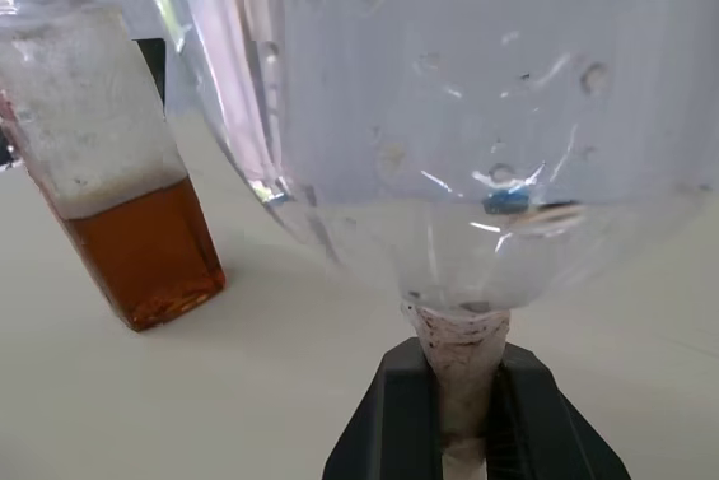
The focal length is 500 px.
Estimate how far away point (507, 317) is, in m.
0.073
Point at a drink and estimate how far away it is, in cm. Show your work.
Pixel: (145, 248)
Endpoints: (127, 201), (169, 320)
Size in the image = sqrt((169 - 127)**2 + (320 - 201)**2) = 126 px
Actual size ~ 6.1 cm
Distance from the camera = focal length * actual size / size in the image = 500 * 6.1 / 126 = 24.2 cm
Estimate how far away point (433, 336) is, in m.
0.071
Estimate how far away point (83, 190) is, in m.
0.218
